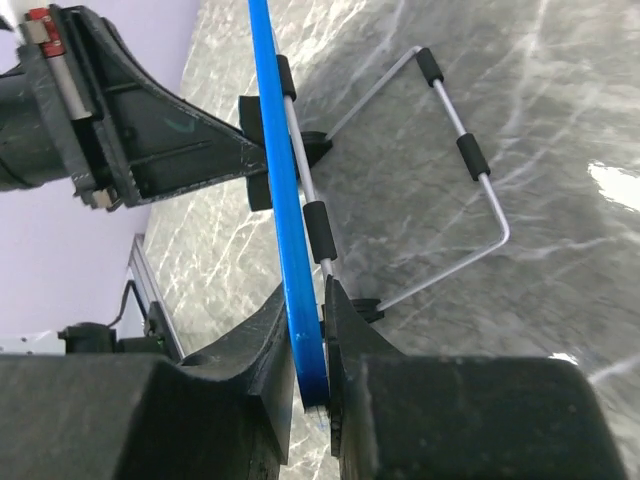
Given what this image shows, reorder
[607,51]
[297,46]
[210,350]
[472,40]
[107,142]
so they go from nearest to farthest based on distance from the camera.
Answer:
[210,350]
[607,51]
[107,142]
[472,40]
[297,46]

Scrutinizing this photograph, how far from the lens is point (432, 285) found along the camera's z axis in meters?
0.244

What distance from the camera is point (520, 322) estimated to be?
20.1cm

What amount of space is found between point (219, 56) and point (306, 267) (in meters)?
0.527

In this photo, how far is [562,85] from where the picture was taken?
0.637 feet

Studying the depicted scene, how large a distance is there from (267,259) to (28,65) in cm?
25.2

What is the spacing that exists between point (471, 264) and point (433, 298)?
0.033 m

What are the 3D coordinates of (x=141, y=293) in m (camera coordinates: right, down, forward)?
(-0.346, 0.103, 0.725)

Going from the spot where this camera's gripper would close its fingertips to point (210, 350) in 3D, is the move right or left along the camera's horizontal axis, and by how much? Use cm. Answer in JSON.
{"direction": "left", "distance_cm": 1.9}

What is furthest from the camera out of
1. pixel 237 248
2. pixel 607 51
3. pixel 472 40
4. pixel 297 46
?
pixel 237 248

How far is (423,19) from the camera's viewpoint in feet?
0.873

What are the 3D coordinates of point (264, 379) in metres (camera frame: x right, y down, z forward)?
(-0.010, 0.023, 0.064)

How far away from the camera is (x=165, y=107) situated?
0.706 ft

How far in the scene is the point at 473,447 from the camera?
1.13 inches

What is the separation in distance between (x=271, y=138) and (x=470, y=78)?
17.2cm

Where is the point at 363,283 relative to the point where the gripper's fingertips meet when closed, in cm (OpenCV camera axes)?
(3.1, 1.5, 14.1)

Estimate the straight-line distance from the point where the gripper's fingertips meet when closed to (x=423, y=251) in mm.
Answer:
122

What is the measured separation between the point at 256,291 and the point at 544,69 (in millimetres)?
313

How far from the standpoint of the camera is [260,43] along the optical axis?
0.128m

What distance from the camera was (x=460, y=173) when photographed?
0.235 metres

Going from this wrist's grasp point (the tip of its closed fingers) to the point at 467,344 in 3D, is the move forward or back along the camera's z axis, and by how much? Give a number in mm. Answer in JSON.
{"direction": "forward", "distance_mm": 73}

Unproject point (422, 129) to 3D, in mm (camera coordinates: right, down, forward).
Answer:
(63, -72, 260)

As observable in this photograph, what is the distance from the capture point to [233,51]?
1.648ft

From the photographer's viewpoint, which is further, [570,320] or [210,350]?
[570,320]

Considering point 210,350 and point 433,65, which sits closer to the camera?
point 210,350

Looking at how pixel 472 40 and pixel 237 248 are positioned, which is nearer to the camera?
pixel 472 40

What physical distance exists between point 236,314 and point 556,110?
359 mm
